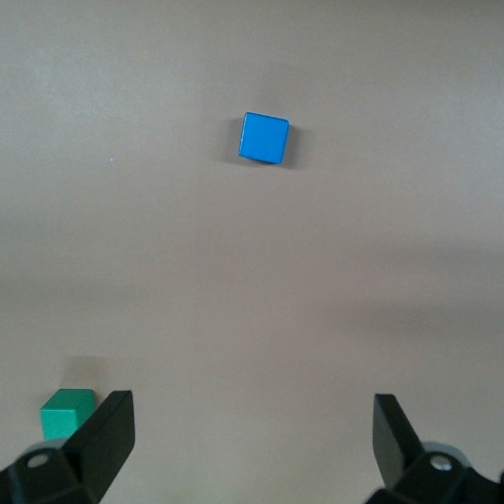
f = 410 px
For the blue block, is its width over 0.12 m? Yes or no?
Answer:
No.
Quick one: depth of the blue block? (Unit: m) Number only.
Answer:
0.456
How far away from the viewer does the green cube sit? (Unit: m) Number only.
Answer:
0.541
